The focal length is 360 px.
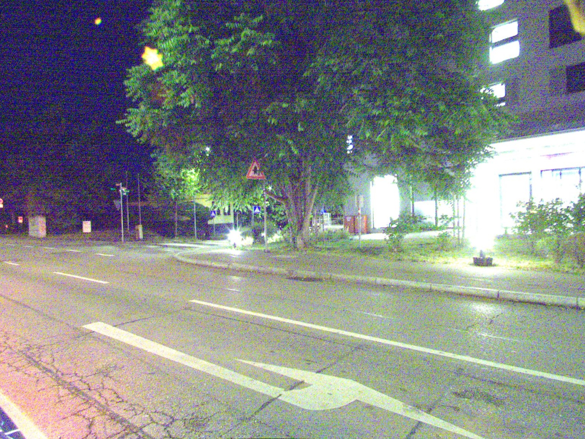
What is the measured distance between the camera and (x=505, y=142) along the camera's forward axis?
16.7 meters

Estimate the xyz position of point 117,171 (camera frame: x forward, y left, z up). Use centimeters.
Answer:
(3148, 1549, 418)

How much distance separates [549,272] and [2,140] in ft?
152

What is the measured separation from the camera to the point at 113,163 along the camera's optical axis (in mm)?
31068

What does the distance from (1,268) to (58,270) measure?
2.18m

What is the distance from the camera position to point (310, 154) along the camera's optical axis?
35.5ft

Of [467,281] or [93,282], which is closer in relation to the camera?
[467,281]

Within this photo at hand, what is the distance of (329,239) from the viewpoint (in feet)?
66.1

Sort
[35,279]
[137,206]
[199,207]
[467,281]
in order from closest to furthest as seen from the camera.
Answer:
[467,281]
[35,279]
[199,207]
[137,206]

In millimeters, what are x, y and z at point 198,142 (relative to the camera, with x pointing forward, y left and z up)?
(12774, 3355, 2656)

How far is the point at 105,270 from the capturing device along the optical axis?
1034cm

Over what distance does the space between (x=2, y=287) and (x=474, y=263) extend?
35.7ft

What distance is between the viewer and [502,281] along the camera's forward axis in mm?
7211

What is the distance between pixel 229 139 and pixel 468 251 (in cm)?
772

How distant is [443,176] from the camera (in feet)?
35.2

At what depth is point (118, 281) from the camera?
833 centimetres

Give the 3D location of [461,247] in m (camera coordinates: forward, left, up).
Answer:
(12.38, -5.57, -0.89)

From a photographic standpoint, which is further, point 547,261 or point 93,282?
point 547,261

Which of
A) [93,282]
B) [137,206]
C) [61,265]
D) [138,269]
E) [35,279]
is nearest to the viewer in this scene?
[93,282]

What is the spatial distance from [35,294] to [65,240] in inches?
952

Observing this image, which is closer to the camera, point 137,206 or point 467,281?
point 467,281

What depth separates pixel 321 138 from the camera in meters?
10.8

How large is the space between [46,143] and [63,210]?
561 cm
